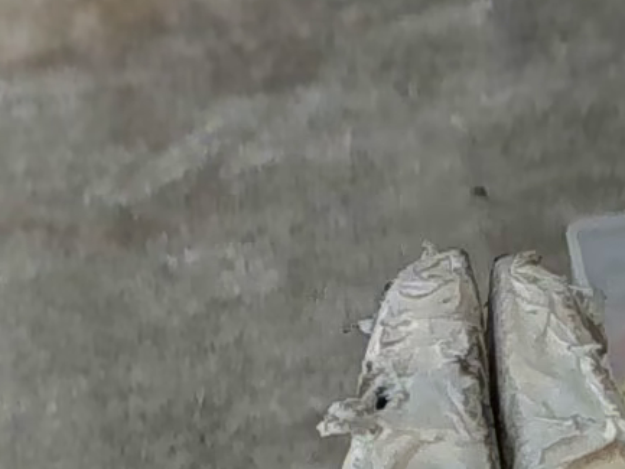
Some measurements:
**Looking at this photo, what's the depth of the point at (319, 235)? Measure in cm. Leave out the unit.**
86.3

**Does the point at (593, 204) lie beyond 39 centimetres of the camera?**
Yes

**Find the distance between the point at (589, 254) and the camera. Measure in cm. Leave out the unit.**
72.6

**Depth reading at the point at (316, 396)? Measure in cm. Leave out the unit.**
77.1

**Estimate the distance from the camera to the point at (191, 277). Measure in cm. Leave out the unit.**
85.8

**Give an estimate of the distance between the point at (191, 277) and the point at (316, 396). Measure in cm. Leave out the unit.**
17.0

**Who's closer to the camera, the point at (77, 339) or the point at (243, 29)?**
point at (77, 339)

